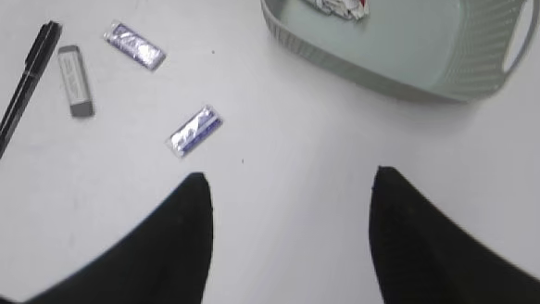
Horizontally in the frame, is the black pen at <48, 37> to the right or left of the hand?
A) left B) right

A

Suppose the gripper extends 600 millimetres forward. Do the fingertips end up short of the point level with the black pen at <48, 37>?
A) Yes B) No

B

